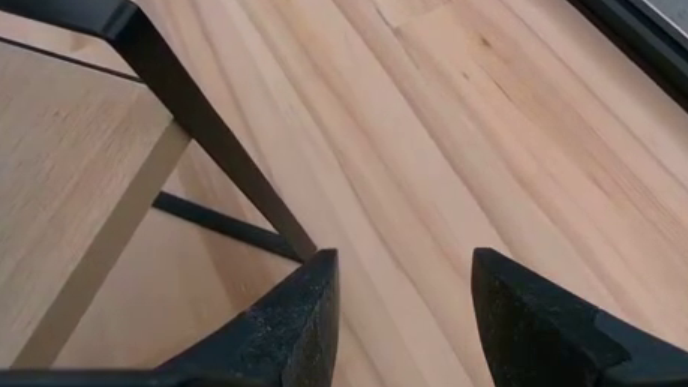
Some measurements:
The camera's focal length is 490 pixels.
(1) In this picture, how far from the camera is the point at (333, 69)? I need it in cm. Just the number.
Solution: 32.2
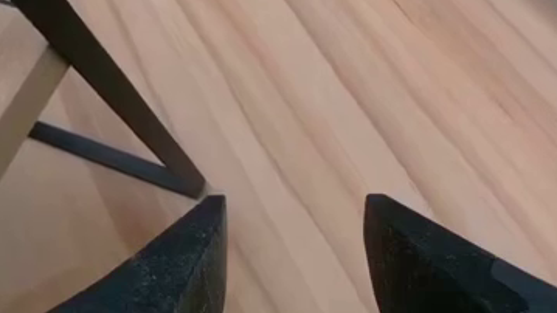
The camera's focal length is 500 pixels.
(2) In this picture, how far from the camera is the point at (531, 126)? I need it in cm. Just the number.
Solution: 26.1
